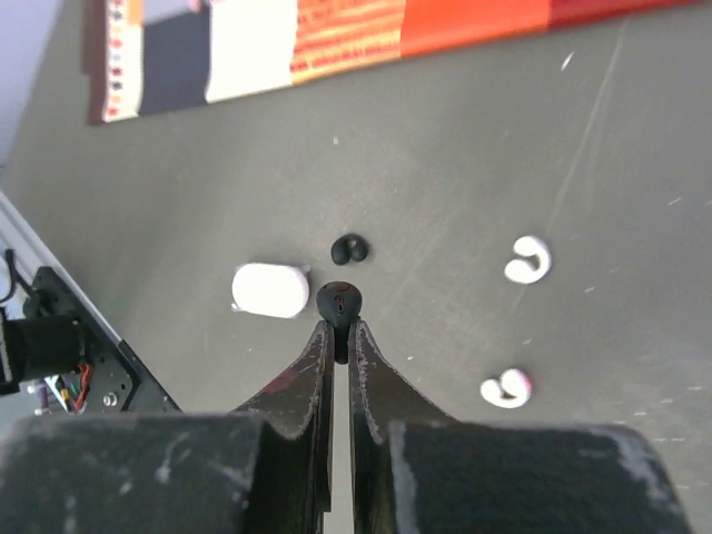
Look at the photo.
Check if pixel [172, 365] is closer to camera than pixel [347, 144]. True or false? false
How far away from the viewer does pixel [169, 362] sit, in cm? Pixel [169, 362] lies at roughly 41.5 centimetres from the camera.
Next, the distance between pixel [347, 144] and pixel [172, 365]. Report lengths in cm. A string stretched from pixel [347, 144] to pixel [172, 365] would measure 26.4 centimetres.
